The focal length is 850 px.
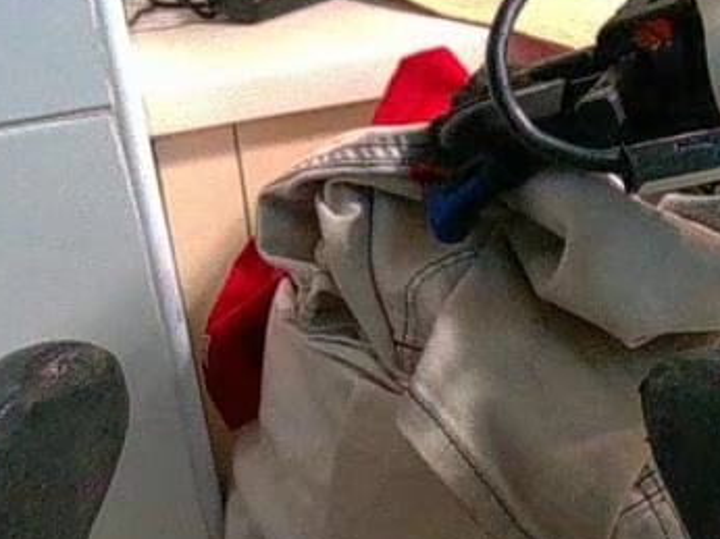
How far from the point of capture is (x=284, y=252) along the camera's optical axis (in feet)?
1.265

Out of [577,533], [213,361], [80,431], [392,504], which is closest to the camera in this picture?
[80,431]

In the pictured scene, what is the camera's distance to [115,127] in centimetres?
35.3

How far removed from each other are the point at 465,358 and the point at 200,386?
184mm

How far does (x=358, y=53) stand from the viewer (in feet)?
2.087

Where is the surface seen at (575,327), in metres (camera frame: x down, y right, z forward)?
(0.021, 0.075, 0.298)

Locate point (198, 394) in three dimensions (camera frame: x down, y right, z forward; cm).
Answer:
(6.4, -8.3, 42.6)

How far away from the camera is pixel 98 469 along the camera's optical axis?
93mm

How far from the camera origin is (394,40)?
65.5cm

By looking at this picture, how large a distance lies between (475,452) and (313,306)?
0.116m

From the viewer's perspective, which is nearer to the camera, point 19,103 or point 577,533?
point 577,533

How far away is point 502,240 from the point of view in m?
0.327

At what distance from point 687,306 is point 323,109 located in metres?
0.399

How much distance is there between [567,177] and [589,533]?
12.1 cm

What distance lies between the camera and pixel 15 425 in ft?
0.235

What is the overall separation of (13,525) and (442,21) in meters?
0.667

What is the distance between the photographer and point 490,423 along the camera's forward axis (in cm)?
28.2

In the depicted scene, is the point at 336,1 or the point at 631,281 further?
the point at 336,1

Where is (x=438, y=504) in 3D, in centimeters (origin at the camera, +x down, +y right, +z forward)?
(8.5, 2.8, 30.4)

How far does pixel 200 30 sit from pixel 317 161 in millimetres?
425

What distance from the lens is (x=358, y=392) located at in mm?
337

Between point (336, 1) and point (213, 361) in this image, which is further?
point (336, 1)

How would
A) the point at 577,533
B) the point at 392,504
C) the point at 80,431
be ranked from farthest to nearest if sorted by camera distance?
the point at 392,504, the point at 577,533, the point at 80,431
